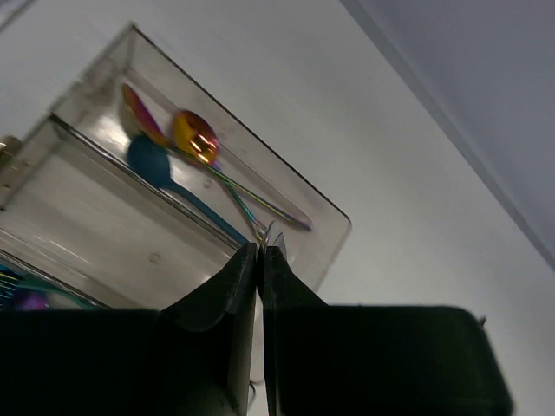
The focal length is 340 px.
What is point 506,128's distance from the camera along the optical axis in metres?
0.41

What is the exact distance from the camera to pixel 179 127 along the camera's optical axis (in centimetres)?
28.2

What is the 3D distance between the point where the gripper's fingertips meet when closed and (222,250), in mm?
159

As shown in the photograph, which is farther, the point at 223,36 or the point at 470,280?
the point at 470,280

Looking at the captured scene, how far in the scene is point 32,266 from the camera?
9.43 inches

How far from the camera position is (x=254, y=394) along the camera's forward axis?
1.029 ft

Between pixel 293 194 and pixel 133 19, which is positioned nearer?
pixel 133 19

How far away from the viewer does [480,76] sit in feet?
1.22

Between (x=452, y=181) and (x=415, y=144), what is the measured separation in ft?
0.27

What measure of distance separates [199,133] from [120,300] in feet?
0.49

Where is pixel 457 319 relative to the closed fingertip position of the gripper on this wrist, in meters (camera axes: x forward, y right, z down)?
(-0.116, 0.024, -0.006)

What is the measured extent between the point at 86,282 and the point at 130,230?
0.05 metres

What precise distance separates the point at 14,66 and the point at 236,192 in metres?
0.18

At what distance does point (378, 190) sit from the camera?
1.274ft

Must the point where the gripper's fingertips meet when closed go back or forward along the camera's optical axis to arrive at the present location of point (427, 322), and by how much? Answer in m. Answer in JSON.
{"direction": "back", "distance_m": 0.116}

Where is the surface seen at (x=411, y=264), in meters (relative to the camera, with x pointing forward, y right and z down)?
(0.413, 0.168, 0.063)

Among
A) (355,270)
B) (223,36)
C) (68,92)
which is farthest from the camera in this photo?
(355,270)

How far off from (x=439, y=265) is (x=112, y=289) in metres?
0.38

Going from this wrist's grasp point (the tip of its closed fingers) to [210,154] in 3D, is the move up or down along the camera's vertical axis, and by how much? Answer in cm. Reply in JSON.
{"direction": "up", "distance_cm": 6.8}

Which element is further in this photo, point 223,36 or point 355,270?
point 355,270

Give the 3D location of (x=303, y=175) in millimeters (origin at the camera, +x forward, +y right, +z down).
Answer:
(343, 29, -38)

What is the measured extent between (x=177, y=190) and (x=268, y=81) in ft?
0.45

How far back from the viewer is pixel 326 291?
35.6cm

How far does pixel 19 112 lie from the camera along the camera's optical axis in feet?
0.78

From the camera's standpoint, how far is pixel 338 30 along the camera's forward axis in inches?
14.32

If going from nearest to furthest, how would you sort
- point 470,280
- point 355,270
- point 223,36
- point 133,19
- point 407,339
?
point 407,339 → point 133,19 → point 223,36 → point 355,270 → point 470,280

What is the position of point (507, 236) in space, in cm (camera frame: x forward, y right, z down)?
(50.5, 35.2, 3.4)
